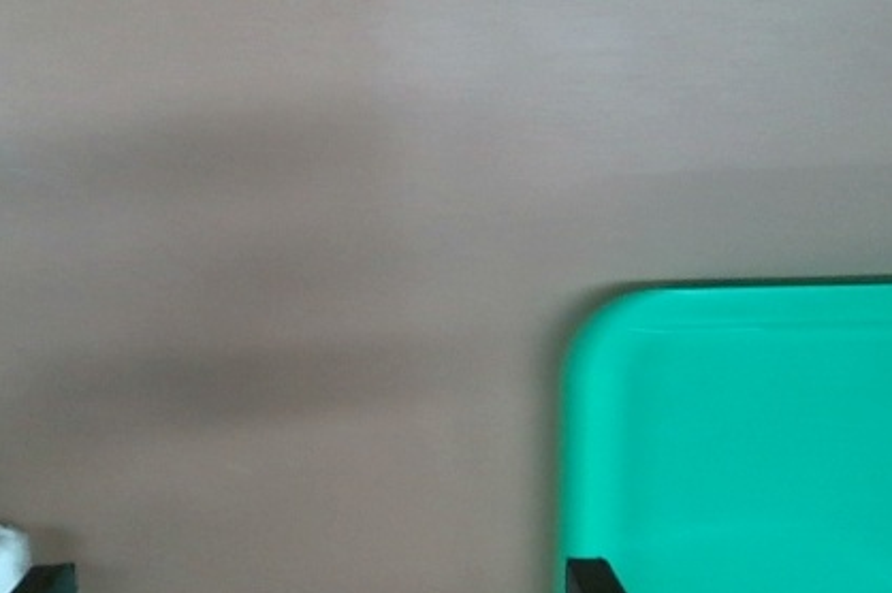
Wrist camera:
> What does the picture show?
It shows the corner of a green tray-like object on a brownish-grey surface, with two dark gripper tips at the bottom edge and a bit of something white at the lower left.
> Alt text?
A rounded green tray corner on a plain brownish-grey surface, seen from a gripper camera.
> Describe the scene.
A shiny green tray-like object with a rounded corner sits at the lower right on a plain brownish-grey surface. Two dark tips, probably the gripper's fingers, show at the bottom edge, and a bit of something white is at the lower left. The rest of the surface is empty, with soft shadows across it.
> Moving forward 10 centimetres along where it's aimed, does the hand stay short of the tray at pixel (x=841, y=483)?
yes
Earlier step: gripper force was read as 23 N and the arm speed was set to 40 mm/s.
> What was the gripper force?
The gripper force was 23 N.
